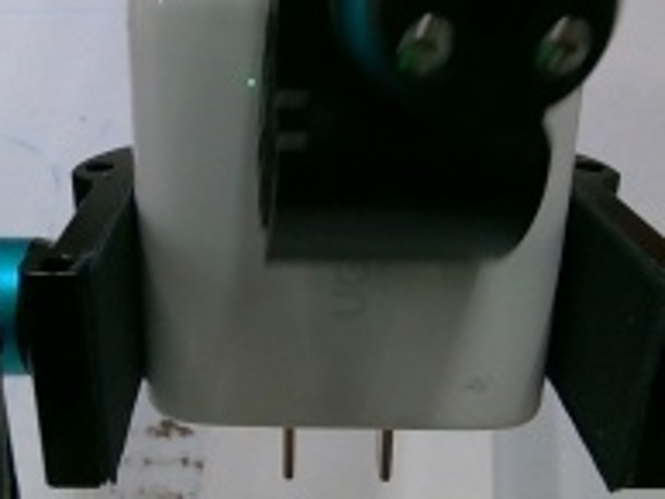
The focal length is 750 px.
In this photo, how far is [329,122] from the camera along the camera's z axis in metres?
0.074

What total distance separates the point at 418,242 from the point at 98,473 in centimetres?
4.2

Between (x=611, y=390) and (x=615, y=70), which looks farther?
(x=615, y=70)

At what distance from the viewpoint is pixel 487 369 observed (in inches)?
3.62

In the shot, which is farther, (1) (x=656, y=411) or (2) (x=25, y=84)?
(2) (x=25, y=84)

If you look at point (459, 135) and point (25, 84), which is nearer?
point (459, 135)

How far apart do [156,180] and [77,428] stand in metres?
0.028

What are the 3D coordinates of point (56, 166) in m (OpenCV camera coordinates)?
(-0.117, -0.035, 0.308)

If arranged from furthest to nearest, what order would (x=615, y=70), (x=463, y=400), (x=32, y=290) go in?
(x=615, y=70), (x=463, y=400), (x=32, y=290)

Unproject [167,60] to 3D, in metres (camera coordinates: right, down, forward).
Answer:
(-0.018, -0.020, 0.078)

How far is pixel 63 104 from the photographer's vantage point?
0.321 meters

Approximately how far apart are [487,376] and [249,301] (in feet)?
0.098

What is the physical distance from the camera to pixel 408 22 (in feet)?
0.219

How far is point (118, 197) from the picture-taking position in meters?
0.089

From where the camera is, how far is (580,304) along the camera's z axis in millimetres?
91

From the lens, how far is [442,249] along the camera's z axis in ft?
0.269

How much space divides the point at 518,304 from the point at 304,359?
0.026 m

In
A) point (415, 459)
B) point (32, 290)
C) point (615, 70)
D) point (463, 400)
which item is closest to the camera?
point (32, 290)

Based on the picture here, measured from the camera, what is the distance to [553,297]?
92 millimetres

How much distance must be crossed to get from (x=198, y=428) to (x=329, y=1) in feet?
0.716

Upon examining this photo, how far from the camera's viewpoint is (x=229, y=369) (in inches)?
3.54

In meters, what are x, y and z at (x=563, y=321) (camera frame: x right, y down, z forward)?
(0.028, 0.009, 0.095)

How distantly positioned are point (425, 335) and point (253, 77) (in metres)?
0.036
